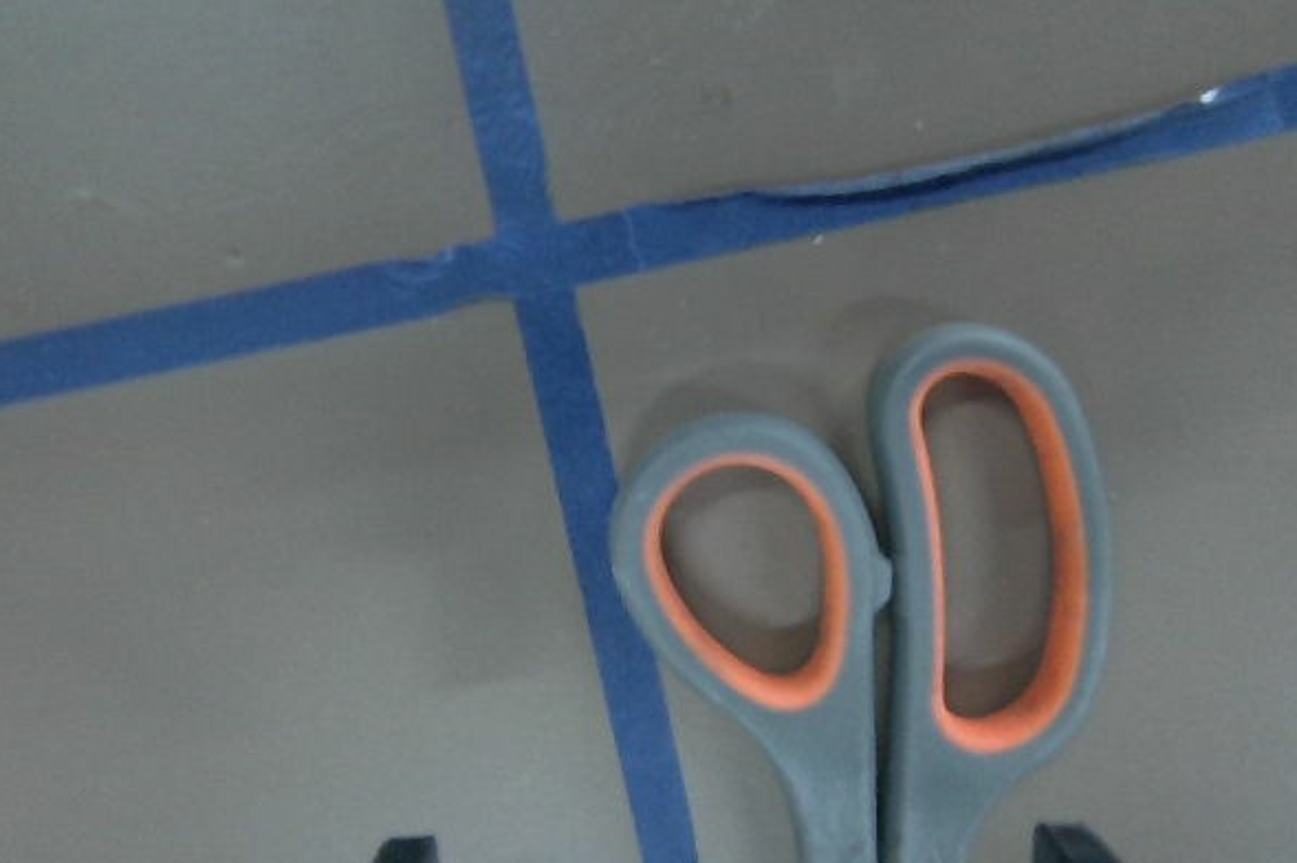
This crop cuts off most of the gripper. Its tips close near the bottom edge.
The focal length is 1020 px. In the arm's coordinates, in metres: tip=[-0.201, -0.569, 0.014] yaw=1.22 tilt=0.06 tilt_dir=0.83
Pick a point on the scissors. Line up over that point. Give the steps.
Scissors: pixel (892, 806)
Going straight down, the gripper lands at: (719, 815)
Offset right in the picture ≈ 0.028 m
Offset up in the picture ≈ 0.004 m
Picture right, in the arm's axes = (cos(yaw), sin(yaw)) = (cos(1.22), sin(1.22)) = (0.344, 0.939)
Picture up, in the arm's axes = (-sin(yaw), cos(yaw)) = (-0.939, 0.344)
Move = offset right · picture right + offset up · picture up = 0.028 · (0.344, 0.939) + 0.004 · (-0.939, 0.344) = (0.006, 0.028) m
Target = tip + move = (-0.201, -0.569) + (0.006, 0.028) = (-0.195, -0.541) m
Length of the move = √(0.006² + 0.028²) = 0.029 m
Lined up before moving (within 0.02 m)? 0.029 ≥ 0.02, so no
